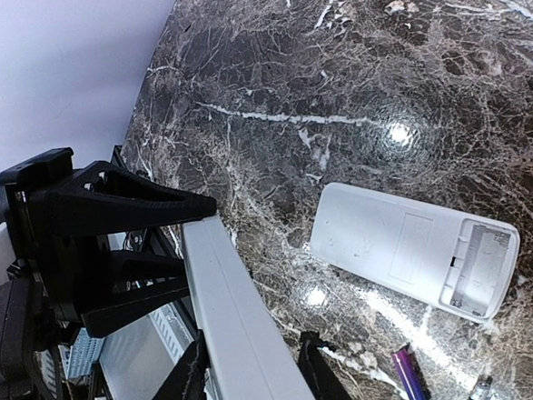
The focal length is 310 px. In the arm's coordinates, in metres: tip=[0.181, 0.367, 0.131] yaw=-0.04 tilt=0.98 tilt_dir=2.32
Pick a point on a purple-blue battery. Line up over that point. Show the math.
Purple-blue battery: at (400, 357)
Going straight down, the gripper lands at: (395, 301)
Error right in the picture ≈ 0.008 m
Error up in the picture ≈ -0.035 m
Picture right, in the arm's axes = (cos(yaw), sin(yaw)) = (cos(-0.04), sin(-0.04)) = (0.999, -0.040)
Picture up, in the arm's axes = (-sin(yaw), cos(yaw)) = (0.040, 0.999)
Move = error right × picture right + error up × picture up = 0.008 × (0.999, -0.040) + (-0.035) × (0.040, 0.999) = (0.007, -0.035) m
New position = tip + move = (0.181, 0.367) + (0.007, -0.035) = (0.188, 0.332) m
Distance to move = √(0.007² + (-0.035)²) = 0.036 m
Lined up already (within 0.02 m)? 0.036 ≥ 0.02, so no
